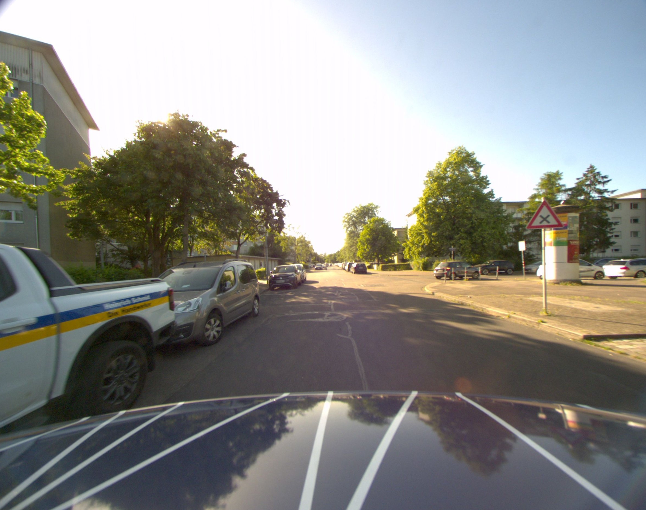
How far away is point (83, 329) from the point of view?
2376 mm

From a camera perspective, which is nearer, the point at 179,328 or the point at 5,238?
the point at 179,328

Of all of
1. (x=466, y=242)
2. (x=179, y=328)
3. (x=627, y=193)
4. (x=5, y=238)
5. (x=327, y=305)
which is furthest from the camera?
(x=627, y=193)

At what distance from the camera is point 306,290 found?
15.4 m

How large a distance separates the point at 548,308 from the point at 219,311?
9211mm

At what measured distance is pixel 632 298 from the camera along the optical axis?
8290 millimetres

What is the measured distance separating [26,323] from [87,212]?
1936cm

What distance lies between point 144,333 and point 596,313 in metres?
10.1

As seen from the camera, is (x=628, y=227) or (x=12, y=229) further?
(x=628, y=227)

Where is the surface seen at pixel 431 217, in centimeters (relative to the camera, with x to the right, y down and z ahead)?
(1548, -522, 3524)

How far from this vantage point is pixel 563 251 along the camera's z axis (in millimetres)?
12592

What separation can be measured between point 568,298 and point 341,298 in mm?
8557

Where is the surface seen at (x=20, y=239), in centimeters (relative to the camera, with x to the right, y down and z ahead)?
(-1959, -96, 1691)

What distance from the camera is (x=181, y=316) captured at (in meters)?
4.54

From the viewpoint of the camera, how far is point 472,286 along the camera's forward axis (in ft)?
45.0

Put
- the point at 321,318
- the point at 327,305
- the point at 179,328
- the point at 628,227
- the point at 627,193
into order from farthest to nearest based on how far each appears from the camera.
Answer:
the point at 627,193 → the point at 628,227 → the point at 327,305 → the point at 321,318 → the point at 179,328

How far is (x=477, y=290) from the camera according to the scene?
1188 cm

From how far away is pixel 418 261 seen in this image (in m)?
35.1

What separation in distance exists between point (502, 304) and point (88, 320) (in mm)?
10243

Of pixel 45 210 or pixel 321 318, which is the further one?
pixel 45 210

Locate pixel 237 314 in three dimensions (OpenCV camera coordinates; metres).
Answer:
(-2.12, 1.51, 6.22)

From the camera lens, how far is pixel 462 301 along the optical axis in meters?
9.21

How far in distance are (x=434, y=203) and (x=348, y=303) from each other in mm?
31153
